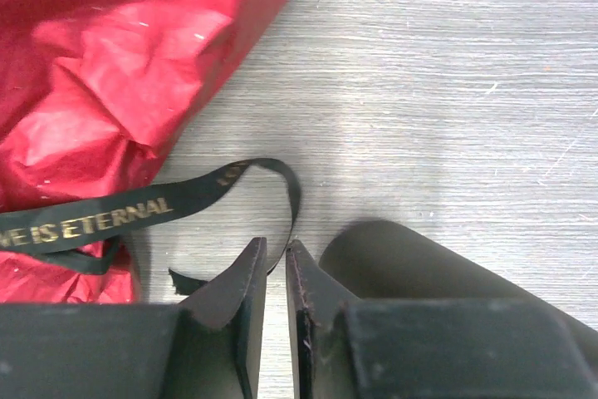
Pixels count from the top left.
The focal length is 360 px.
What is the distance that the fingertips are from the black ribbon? Roughly 13.3 centimeters.
